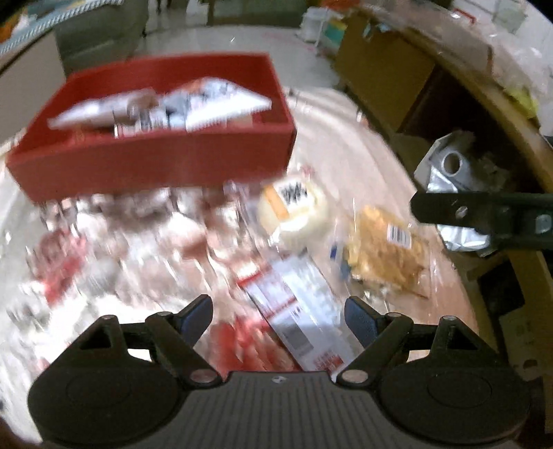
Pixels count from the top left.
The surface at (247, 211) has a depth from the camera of 22 centimetres.
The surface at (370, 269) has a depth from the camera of 19 centimetres.
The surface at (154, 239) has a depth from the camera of 20 centimetres.
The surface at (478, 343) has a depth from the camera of 6 centimetres.
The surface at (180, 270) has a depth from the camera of 19 centimetres.
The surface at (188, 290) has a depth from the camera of 18 centimetres.
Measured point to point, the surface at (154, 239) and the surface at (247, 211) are 9 centimetres apart.
